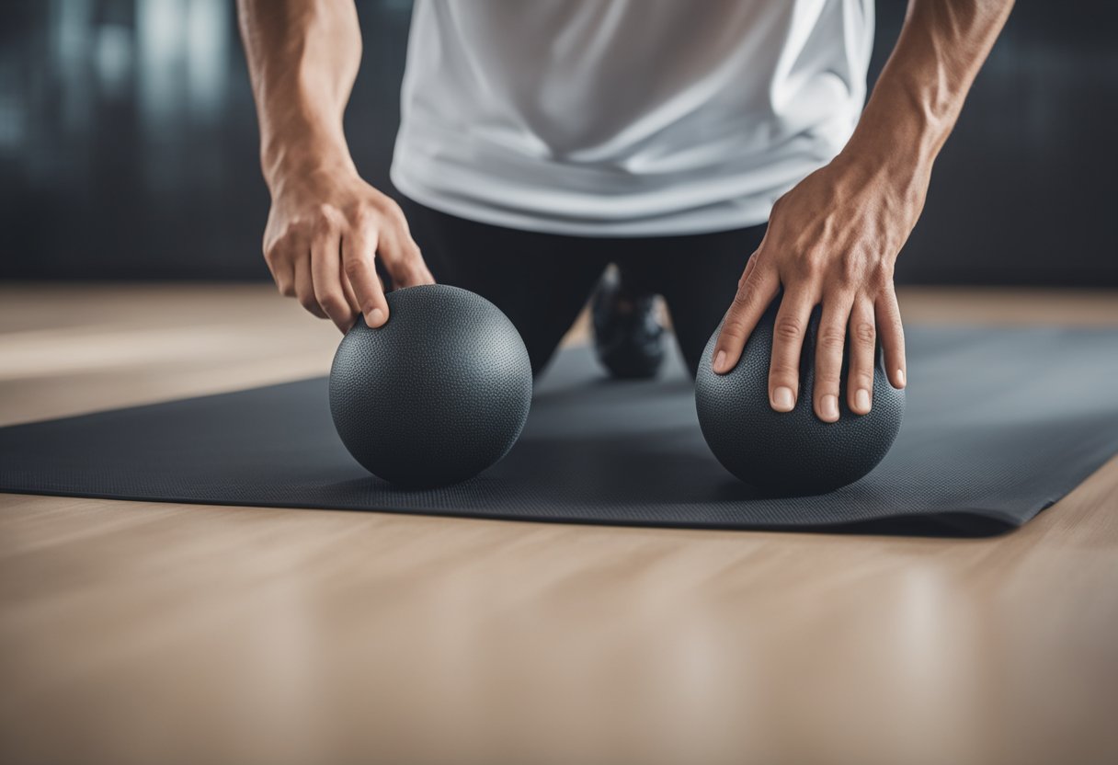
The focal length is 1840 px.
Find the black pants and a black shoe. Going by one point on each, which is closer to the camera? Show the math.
Black pants: at (575, 272), depth: about 168.1 cm
Black shoe: at (626, 329), depth: about 200.3 cm
Depths: 168.1 < 200.3
Closer: black pants
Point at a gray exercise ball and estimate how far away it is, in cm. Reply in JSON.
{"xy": [793, 430], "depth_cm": 119.4}
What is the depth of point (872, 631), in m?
0.995
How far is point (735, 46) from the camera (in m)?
1.578
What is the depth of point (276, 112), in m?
1.406
